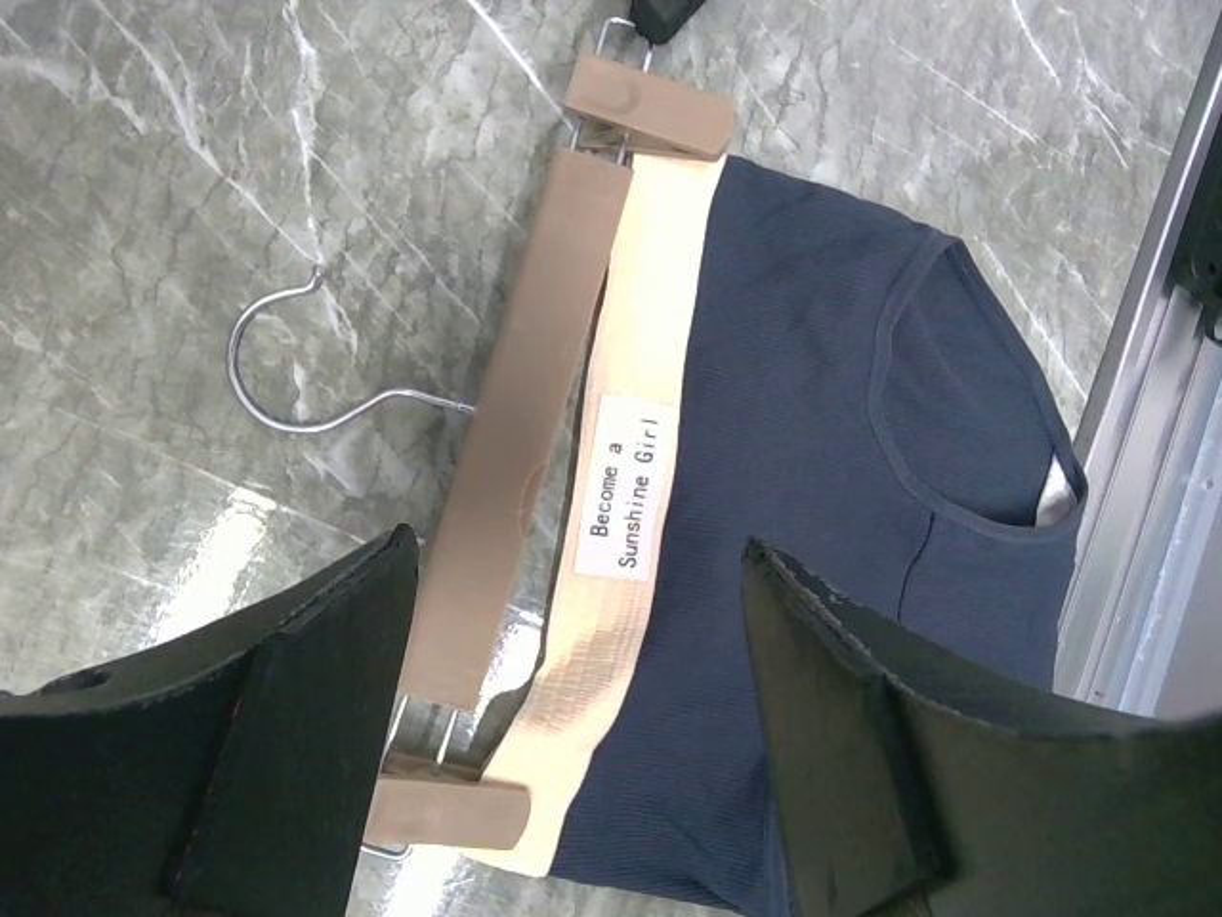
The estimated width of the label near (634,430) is 27 millimeters.
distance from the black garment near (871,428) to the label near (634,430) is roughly 104 millimeters
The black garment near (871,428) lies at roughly 305 millimeters from the camera.
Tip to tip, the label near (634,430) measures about 65 millimeters.
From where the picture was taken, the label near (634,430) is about 272 millimeters away.
